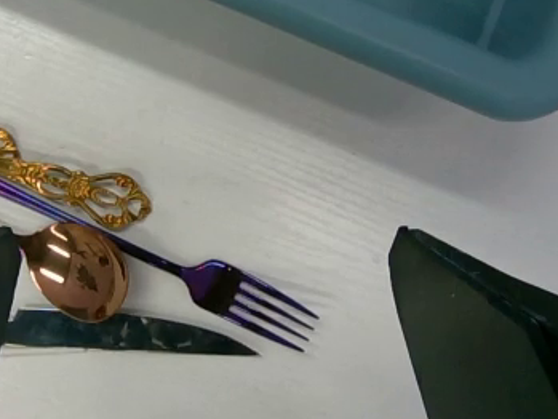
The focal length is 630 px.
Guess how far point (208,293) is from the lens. Relative to the camera, point (208,293) sits at a depth of 29.4 cm.
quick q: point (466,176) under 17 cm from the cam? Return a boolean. false
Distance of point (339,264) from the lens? Point (339,264) sits 30.4 cm from the camera.
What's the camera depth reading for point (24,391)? Measured from the camera, point (24,391) is 28.5 cm away.
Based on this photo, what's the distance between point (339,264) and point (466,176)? Straight-line distance, point (339,264) to point (466,176): 7.3 cm.
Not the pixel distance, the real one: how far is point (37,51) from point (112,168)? Going straight from point (37,51) to point (112,168) covers 6.5 cm.
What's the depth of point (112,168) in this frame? The estimated depth of point (112,168) from the camera is 28.5 cm.
